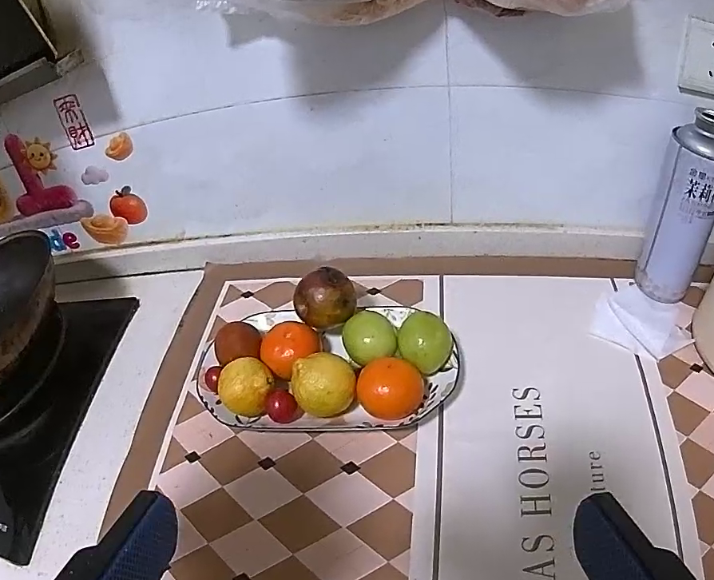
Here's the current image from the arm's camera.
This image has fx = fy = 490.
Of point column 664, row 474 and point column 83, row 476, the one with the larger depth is point column 83, row 476.
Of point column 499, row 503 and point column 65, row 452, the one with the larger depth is point column 65, row 452.
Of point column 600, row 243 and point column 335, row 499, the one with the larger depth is point column 600, row 243.
